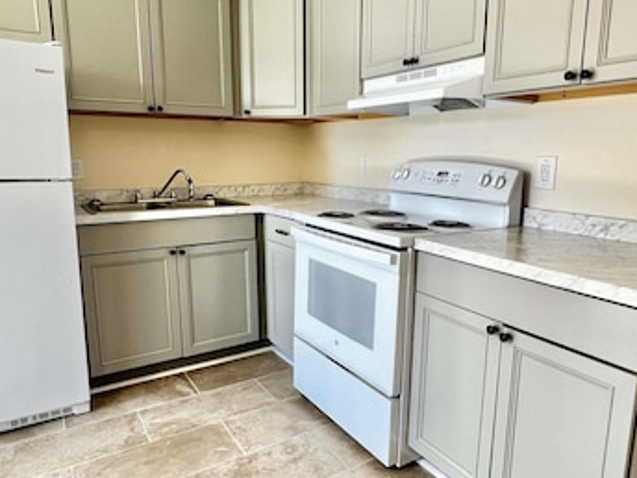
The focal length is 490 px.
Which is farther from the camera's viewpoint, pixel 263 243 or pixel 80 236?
pixel 263 243

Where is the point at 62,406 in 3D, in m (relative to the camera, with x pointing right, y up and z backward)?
(-1.15, -0.76, -2.27)

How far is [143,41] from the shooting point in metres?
2.63

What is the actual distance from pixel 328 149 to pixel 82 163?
1.48 metres

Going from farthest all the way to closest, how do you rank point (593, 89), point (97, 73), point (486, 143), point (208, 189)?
1. point (208, 189)
2. point (97, 73)
3. point (486, 143)
4. point (593, 89)

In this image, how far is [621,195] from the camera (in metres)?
1.65

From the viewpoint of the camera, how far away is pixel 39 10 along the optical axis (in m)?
2.38

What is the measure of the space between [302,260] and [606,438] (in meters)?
1.42

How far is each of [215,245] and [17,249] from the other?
0.96 m

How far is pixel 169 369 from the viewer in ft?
9.09

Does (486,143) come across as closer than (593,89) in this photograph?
No

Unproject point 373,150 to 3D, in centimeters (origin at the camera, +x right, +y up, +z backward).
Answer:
(33, 52, -286)

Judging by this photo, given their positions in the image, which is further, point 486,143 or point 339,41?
point 339,41

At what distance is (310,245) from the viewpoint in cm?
222

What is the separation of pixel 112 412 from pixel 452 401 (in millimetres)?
1623

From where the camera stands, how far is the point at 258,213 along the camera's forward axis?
9.44ft

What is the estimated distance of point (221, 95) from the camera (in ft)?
9.53

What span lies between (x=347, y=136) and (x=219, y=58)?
2.89 feet

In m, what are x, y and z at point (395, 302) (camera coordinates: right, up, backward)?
(0.28, -0.23, -1.74)

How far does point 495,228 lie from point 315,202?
1.27 m

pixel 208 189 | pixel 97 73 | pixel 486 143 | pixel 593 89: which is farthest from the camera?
pixel 208 189

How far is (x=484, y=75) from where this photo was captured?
1.72 meters

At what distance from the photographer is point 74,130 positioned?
278 cm
